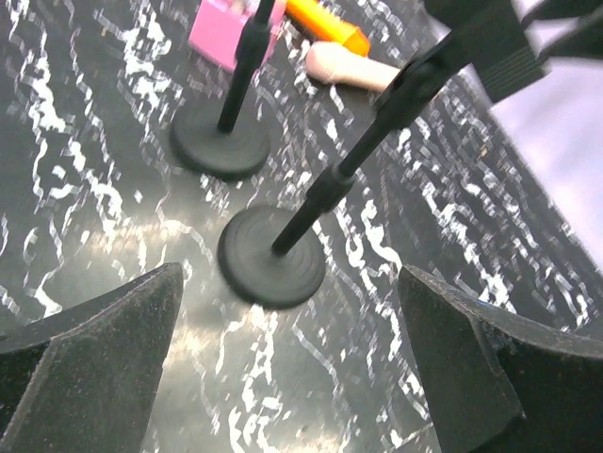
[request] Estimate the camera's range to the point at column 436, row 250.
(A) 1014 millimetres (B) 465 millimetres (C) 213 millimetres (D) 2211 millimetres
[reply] B
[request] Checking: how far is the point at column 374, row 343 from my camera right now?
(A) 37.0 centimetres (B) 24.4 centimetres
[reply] A
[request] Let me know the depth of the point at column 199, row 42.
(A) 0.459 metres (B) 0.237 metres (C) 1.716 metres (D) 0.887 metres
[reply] A
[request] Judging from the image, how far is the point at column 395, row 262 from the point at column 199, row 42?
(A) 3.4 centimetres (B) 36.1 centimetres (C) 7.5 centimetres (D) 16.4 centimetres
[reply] B
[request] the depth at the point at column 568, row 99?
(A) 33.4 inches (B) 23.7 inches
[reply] B
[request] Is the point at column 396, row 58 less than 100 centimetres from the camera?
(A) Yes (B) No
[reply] A
